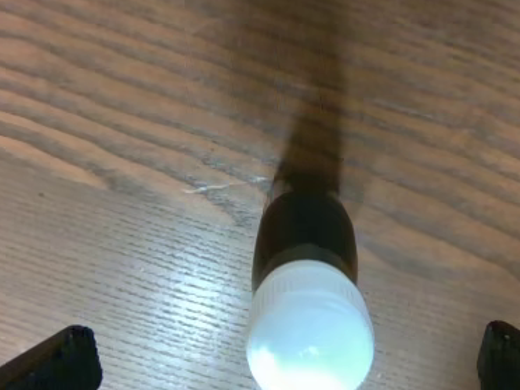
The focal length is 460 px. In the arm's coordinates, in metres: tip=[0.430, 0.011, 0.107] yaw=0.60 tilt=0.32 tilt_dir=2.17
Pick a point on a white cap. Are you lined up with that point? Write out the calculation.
White cap: at (309, 344)
Where the gripper would land: (273, 340)
Gap right in the image ≈ 0.007 m
Gap up in the image ≈ 0.000 m
Image right, in the arm's axes = (cos(yaw), sin(yaw)) = (cos(0.60), sin(0.60)) = (0.825, 0.565)
Image up, in the arm's axes = (-sin(yaw), cos(yaw)) = (-0.565, 0.825)
Move = gap right * image right + gap up * image up = 0.007 * (0.825, 0.565) + 0.000 * (-0.565, 0.825) = (0.006, 0.004) m
New position = tip + move = (0.430, 0.011) + (0.006, 0.004) = (0.436, 0.015) m
Distance to move = sqrt(0.006^2 + 0.004^2) = 0.007 m
Lined up (within 0.02 m)? 0.007 < 0.02, so yes
